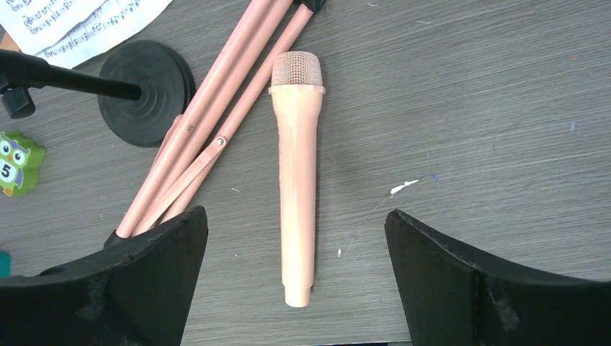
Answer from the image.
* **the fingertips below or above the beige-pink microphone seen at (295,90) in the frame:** Below
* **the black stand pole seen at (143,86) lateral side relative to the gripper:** Left
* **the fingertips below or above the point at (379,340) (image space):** Above
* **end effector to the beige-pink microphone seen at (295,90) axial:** 136 millimetres
